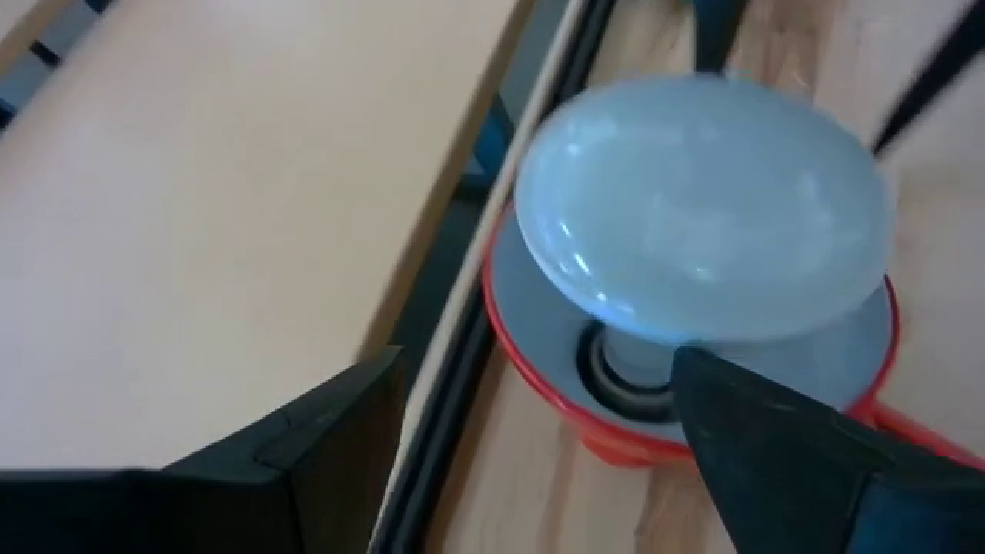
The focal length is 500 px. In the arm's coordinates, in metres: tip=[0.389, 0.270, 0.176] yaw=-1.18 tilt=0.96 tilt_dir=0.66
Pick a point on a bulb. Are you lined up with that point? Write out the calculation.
Bulb: pixel (705, 197)
Going straight down, the gripper lands at: (576, 413)
Gap right in the picture: about 0.041 m
Gap up in the picture: about 0.037 m
Picture right, in the arm's axes = (cos(yaw), sin(yaw)) = (cos(-1.18), sin(-1.18)) = (0.381, -0.925)
Picture up, in the arm's axes = (-sin(yaw), cos(yaw)) = (0.925, 0.381)
Move = gap right * picture right + gap up * picture up = 0.041 * (0.381, -0.925) + 0.037 * (0.925, 0.381) = (0.050, -0.024) m
Target = tip + move = (0.389, 0.270) + (0.050, -0.024) = (0.439, 0.246) m
Distance to move = sqrt(0.050^2 + (-0.024)^2) = 0.055 m
Lined up (within 0.02 m)? 0.055 >= 0.02, so no
